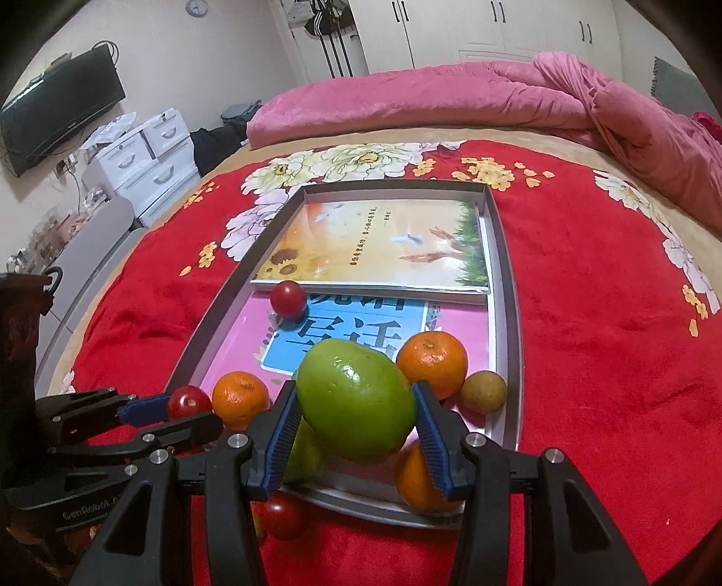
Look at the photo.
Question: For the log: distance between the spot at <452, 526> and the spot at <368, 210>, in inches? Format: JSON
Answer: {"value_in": 11.3}

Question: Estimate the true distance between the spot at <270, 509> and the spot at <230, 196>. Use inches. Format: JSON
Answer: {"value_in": 18.0}

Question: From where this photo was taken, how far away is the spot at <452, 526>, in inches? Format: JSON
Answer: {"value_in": 3.5}

